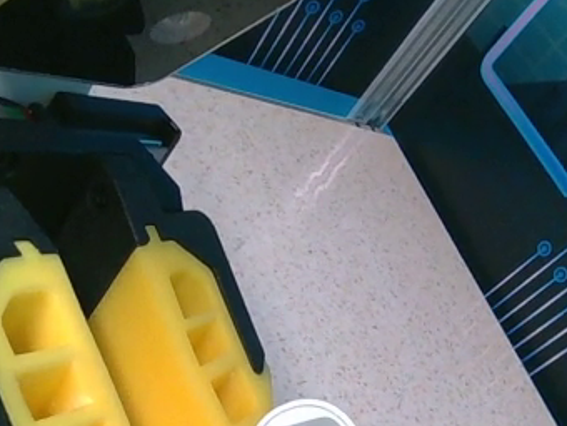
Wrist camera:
pixel (29, 351) observed depth ... 4.3 in
distance to pixel (397, 405) minus distance to pixel (25, 87) ... 16.1 in
measured depth of pixel (172, 45) ... 4.5 in
pixel (262, 386)–pixel (29, 351) distance ... 2.0 in
